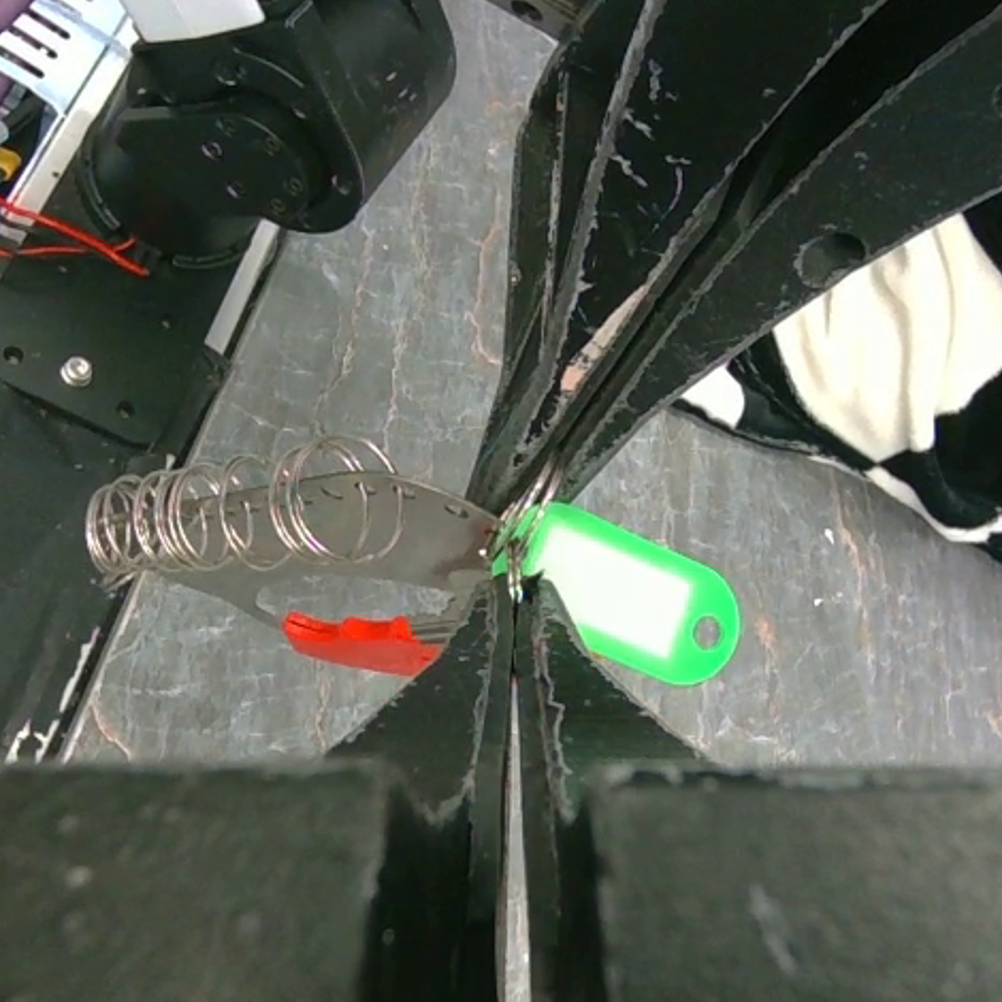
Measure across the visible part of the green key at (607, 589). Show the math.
True span ≈ 4.1 cm
Edge pixels: (525, 552), (735, 647)
Span in pixels = √((735 − 525)² + (647 − 552)²) = 230 px
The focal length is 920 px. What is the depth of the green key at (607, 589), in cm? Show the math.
Depth = focal length × true span ÷ span in pixels = 920 × 4.1 ÷ 230 = 16.4 cm
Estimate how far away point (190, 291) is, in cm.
35.6
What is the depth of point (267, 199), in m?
0.277
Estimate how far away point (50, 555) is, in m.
0.315
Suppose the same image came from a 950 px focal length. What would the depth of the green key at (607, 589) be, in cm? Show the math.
Depth = focal length × true span ÷ span in pixels = 950 × 4.1 ÷ 230 = 16.9 cm
